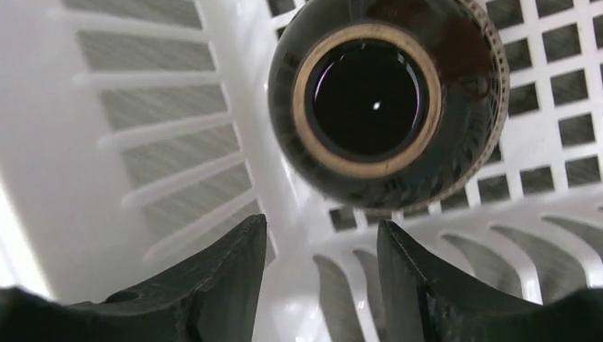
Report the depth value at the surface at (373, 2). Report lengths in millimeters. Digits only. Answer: 133
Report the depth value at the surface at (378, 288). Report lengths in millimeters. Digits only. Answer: 182
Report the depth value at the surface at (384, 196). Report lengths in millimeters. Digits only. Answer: 155
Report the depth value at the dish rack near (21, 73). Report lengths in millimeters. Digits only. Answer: 112
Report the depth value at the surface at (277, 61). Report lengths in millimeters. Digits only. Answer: 151
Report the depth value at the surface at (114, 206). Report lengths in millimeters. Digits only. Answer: 128
